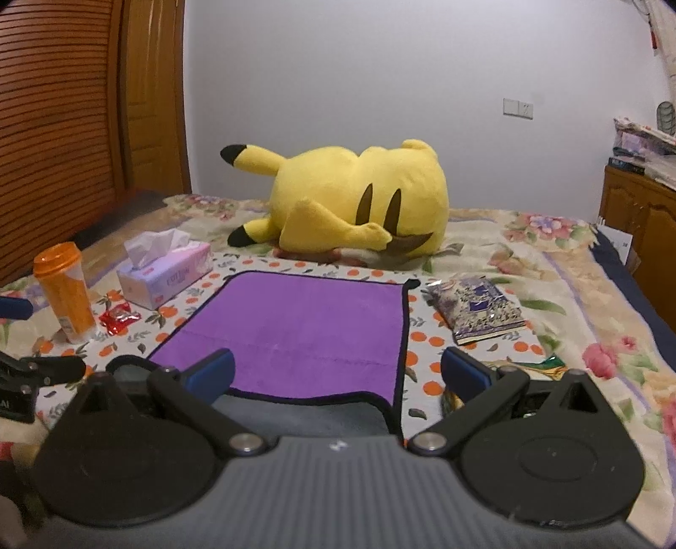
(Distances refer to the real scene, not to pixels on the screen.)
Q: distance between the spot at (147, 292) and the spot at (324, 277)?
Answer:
28.8cm
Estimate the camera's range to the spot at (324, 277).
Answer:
51.9cm
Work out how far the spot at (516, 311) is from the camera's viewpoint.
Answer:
38.8cm
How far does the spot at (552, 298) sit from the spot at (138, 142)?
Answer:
191.5cm
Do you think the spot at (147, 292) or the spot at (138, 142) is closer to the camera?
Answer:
The spot at (147, 292)
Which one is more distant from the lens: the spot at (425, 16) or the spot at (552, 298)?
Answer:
The spot at (425, 16)
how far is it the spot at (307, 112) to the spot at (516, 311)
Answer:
154.6cm
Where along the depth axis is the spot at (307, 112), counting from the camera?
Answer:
153.9cm
